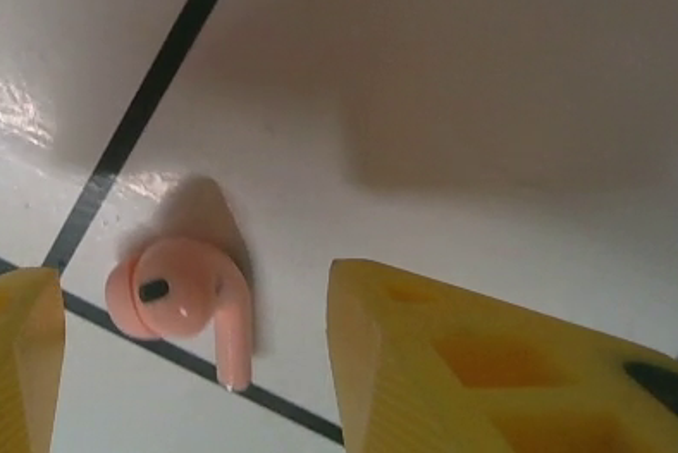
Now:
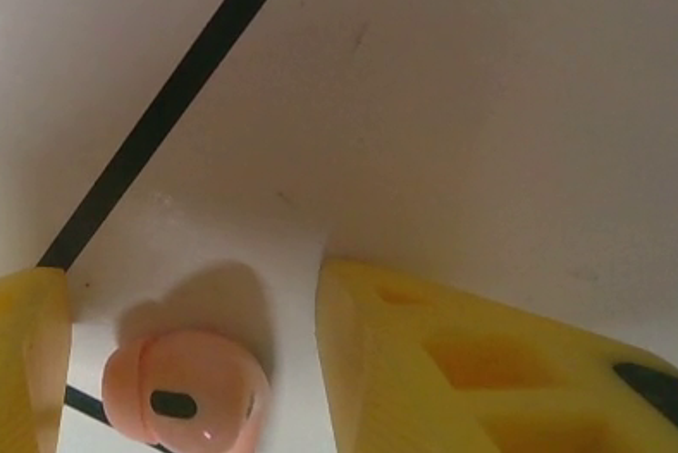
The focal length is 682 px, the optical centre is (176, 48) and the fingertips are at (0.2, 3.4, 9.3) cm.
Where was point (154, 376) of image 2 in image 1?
[141, 276]
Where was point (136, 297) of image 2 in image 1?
[131, 223]
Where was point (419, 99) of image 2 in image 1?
[362, 39]
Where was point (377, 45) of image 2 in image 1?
out of view
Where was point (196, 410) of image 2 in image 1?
[171, 290]
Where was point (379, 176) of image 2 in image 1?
[334, 107]
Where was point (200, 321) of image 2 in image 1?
[179, 230]
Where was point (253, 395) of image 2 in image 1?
[222, 278]
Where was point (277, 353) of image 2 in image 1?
[254, 257]
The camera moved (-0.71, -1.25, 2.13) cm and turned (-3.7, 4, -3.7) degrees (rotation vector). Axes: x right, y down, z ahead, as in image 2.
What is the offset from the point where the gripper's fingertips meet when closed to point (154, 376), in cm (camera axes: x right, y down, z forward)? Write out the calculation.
Match in image 1: (141, 276)
Lens distortion: small
Without the rotation = (141, 276) rotated by (3.7, -4, 3.7) degrees = (81, 225)
Parallax in y = 225 - 376 = -151 px
Pixels from centre = 225 - 48 = 177 px
Depth = (focal length × move down - pixels from centre × move ahead) / parallax = (682 × (-1.25) - 177 × 2.13) / (-151) = (-852.5 - 377.01) / (-151) = -1229.51 / (-151) = 8.1 cm
Right of the camera = (x - centre x) × depth / focal length = (154 - 176) × 8.1 / 682 = -0.3 cm
Down from the camera = (y - centre y) × depth / focal length = (376 - 48) × 8.1 / 682 = 3.9 cm
Offset = (right, down, depth) - fingertips = (-0.3, 3.9, 8.1) - (0.2, 3.4, 9.3) = (-0.5, 0.5, -1.2) cm
Between the fingers? yes
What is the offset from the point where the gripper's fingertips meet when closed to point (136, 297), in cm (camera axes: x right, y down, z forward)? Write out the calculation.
Match in image 1: (131, 223)
Lens distortion: small
Without the rotation = (131, 223) rotated by (3.7, -4, 3.7) degrees = (74, 173)
Parallax in y = 173 - 297 = -124 px
Pixels from centre = 173 - 48 = 125 px
Depth = (focal length × move down - pixels from centre × move ahead) / parallax = (682 × (-1.25) - 125 × 2.13) / (-124) = (-852.5 - 266.25) / (-124) = -1118.75 / (-124) = 9.0 cm
Right of the camera = (x - centre x) × depth / focal length = (136 - 176) × 9.0 / 682 = -0.5 cm
Down from the camera = (y - centre y) × depth / focal length = (297 - 48) × 9.0 / 682 = 3.3 cm
Offset = (right, down, depth) - fingertips = (-0.5, 3.3, 9.0) - (0.2, 3.4, 9.3) = (-0.7, -0.1, -0.3) cm
Between the fingers? yes
